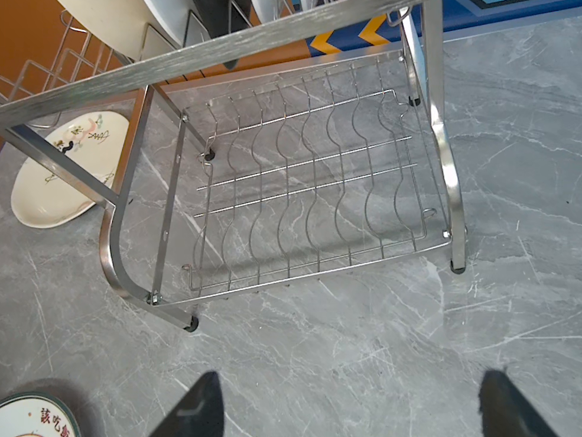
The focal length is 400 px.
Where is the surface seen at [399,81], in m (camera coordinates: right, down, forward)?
(0.159, -0.188, 0.549)

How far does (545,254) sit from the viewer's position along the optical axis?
38.8 cm

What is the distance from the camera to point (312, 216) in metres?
0.506

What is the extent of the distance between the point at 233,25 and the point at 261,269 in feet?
1.072

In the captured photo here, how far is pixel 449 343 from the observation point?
391mm

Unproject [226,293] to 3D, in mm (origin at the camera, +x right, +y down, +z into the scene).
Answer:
(-71, 78, 496)

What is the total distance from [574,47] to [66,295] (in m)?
0.748

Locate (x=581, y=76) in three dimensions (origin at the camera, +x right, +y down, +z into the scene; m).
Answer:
(0.378, -0.172, 0.450)

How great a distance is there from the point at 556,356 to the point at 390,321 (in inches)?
6.17

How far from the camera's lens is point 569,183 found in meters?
0.405

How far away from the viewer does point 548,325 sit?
1.193 feet

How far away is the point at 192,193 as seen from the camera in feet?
1.935

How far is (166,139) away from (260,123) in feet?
0.516

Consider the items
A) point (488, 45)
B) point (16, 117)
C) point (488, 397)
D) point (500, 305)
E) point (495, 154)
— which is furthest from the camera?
point (488, 45)

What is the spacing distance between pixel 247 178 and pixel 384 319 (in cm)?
26.1

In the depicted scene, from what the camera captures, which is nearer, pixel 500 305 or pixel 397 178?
pixel 500 305

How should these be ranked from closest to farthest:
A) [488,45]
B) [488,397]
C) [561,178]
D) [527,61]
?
[488,397]
[561,178]
[527,61]
[488,45]

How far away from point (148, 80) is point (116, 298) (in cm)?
42.5

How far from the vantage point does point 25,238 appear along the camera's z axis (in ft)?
2.171

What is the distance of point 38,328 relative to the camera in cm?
58.0

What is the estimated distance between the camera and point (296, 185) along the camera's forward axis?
1.749ft

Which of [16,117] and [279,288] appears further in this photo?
[279,288]

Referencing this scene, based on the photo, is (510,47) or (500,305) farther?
(510,47)
